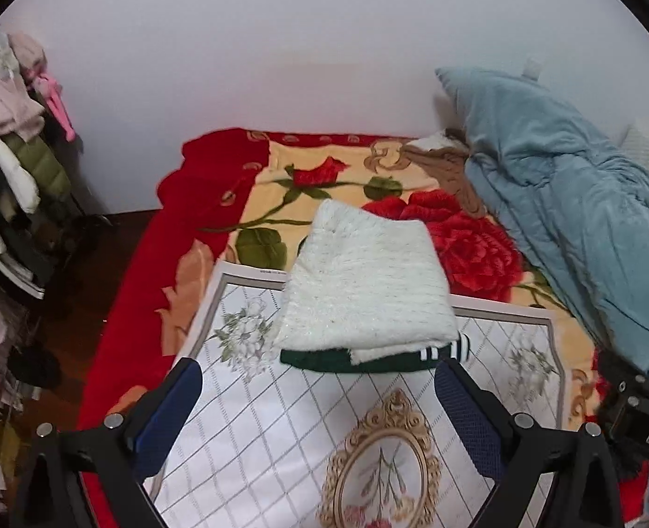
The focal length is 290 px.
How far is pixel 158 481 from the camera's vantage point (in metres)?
0.293

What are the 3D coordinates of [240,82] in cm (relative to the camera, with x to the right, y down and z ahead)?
(-25.6, -56.0, 73.6)

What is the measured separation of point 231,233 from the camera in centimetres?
57.9

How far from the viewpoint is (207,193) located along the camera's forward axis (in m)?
0.651

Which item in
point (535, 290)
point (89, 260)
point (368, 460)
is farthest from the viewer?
point (89, 260)

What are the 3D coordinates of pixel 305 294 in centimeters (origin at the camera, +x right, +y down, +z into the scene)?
(-2.7, 4.4, 40.7)

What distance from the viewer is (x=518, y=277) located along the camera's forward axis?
1.772 ft

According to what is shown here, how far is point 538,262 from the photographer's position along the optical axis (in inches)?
21.35

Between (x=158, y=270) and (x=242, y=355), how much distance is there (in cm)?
26.4

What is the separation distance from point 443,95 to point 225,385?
955 mm

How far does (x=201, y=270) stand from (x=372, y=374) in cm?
37.0

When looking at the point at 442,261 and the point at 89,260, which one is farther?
the point at 89,260

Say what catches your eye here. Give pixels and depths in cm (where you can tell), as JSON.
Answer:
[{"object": "blue quilt", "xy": [571, 221]}, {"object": "folded sweater", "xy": [366, 286], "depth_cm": 40.6}, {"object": "white mat", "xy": [305, 431], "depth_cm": 36.5}, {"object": "bed", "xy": [137, 314], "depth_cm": 46.1}]

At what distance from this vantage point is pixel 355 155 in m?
0.765

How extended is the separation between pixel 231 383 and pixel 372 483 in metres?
0.262

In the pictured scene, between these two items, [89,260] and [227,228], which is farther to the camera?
[89,260]

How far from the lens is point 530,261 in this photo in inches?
21.85

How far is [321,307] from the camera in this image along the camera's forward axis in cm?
39.4
